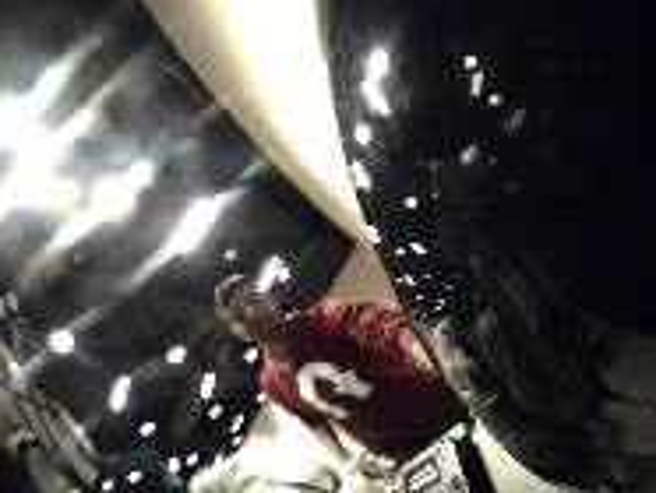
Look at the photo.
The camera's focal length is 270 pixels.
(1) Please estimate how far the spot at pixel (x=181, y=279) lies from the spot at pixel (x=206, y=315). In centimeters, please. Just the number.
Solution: 77.3
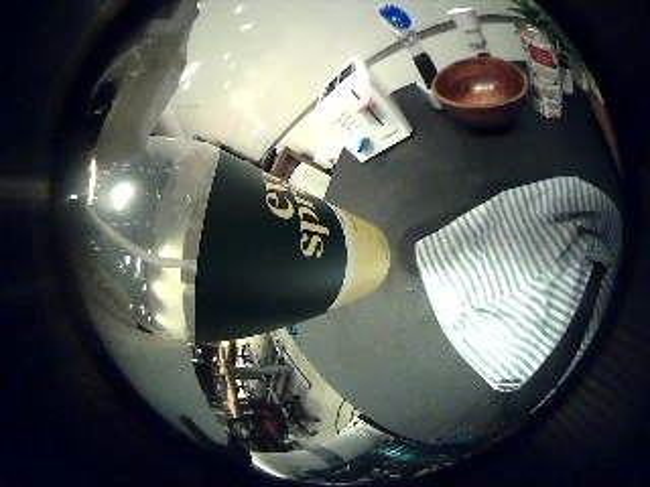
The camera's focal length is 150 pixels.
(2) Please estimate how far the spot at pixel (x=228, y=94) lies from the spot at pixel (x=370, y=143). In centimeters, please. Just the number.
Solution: 105.2
